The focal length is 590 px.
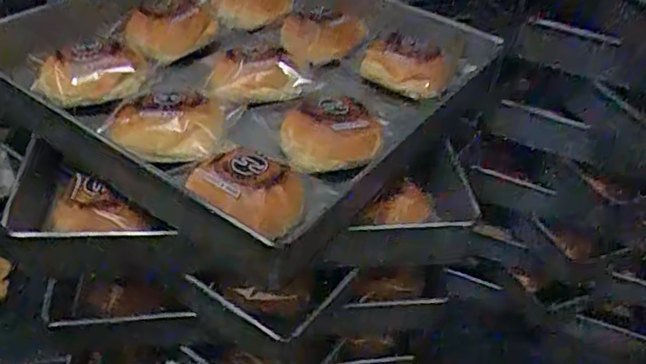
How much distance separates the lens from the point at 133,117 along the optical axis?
1.738ft

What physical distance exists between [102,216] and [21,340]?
557mm

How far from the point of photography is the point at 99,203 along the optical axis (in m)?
0.53

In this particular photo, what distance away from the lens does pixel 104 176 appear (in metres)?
0.52

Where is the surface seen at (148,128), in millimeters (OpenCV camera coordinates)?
(-155, -48, 524)

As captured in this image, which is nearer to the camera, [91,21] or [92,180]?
[92,180]

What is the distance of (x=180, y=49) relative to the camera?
2.216 feet

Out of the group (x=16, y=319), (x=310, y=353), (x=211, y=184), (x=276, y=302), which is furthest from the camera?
(x=16, y=319)

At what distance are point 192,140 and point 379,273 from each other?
0.19 metres

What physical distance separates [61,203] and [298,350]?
26.2 cm

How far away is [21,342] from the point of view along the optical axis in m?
0.94

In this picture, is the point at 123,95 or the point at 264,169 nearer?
the point at 264,169

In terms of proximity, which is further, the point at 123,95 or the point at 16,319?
the point at 16,319

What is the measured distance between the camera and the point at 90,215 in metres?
0.53

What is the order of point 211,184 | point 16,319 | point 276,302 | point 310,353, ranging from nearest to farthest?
point 211,184 → point 276,302 → point 310,353 → point 16,319

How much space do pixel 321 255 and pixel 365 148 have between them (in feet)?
0.38

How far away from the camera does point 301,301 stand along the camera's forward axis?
0.51 meters

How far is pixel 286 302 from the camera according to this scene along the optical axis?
0.52 m

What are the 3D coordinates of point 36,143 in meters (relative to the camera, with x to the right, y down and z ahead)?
(-0.263, -0.035, 0.540)

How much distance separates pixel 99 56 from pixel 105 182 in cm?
14.7

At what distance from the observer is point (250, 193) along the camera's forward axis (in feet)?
1.51

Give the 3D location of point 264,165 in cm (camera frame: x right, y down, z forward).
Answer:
(-4.8, -1.4, 48.2)

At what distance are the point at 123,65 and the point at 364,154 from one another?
0.840 ft
